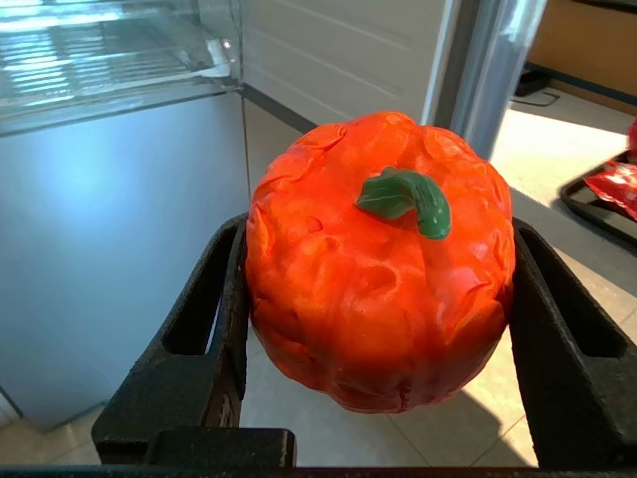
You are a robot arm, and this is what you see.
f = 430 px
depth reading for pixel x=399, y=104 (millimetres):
494
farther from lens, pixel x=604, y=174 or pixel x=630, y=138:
pixel x=630, y=138
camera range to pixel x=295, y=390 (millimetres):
1198
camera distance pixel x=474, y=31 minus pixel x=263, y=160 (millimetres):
-618
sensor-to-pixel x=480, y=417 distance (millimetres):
1138
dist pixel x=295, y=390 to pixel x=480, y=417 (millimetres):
513
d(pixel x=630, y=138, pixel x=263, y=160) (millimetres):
725
